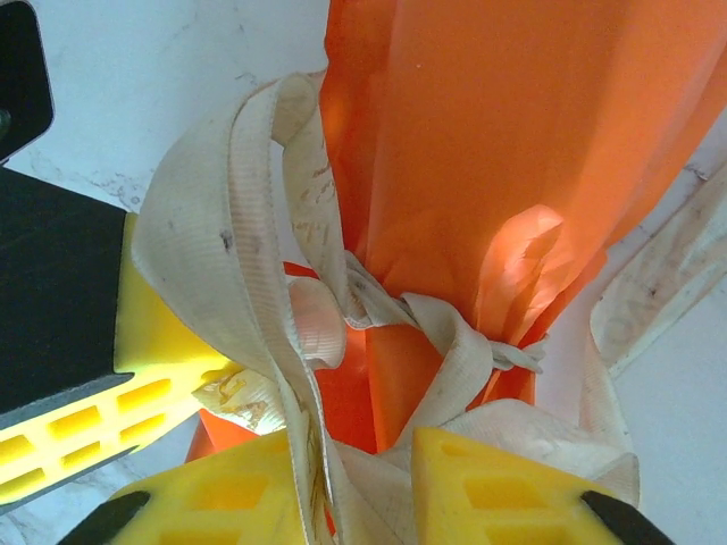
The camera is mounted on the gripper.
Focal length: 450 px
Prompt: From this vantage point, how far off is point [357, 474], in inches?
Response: The depth is 3.3 in.

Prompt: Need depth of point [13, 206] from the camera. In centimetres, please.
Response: The camera is 8.1 cm from point [13, 206].

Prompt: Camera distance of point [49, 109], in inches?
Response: Point [49, 109] sits about 5.4 in away.

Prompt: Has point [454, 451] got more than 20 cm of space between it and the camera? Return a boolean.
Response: False

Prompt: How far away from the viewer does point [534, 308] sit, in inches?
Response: 4.1 in or so.

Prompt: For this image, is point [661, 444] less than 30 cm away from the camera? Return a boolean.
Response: True

